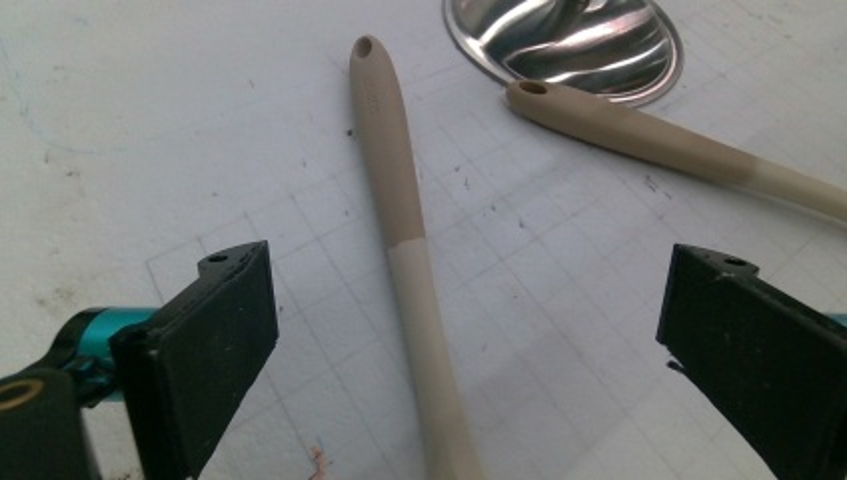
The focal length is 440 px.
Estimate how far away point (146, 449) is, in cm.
6.2
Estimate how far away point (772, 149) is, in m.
0.232
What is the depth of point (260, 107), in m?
0.204
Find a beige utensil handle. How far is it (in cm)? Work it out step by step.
Location: (602, 123)
Edge pixels: (672, 166), (684, 130)
Apparent size = sqrt((684 - 672)**2 + (166 - 130)**2) = 38 px
True size ~ 1.7 cm
Distance = focal length * true size / apparent size = 440 * 1.7 / 38 = 19.7 cm
